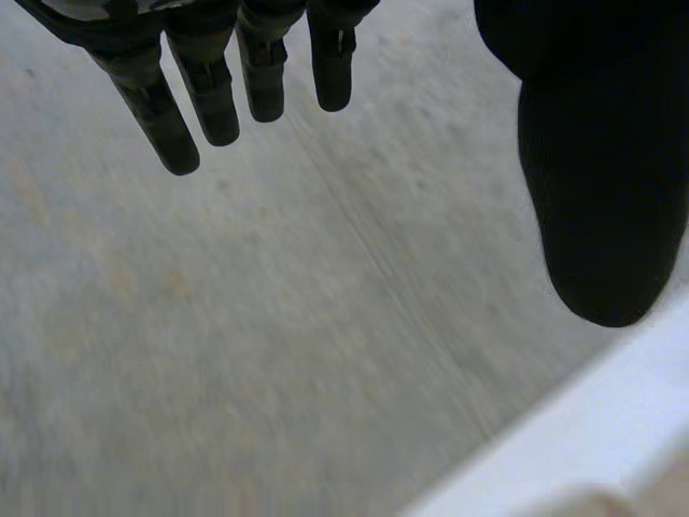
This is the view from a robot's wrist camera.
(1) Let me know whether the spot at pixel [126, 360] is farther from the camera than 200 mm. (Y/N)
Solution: Y
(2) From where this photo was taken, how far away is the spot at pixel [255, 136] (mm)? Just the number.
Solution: 585
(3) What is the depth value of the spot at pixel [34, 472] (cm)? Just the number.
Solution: 47.8
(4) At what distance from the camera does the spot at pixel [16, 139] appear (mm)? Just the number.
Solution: 534
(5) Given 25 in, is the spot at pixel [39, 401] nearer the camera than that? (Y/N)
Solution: Y
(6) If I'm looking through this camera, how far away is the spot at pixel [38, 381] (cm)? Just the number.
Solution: 49.3
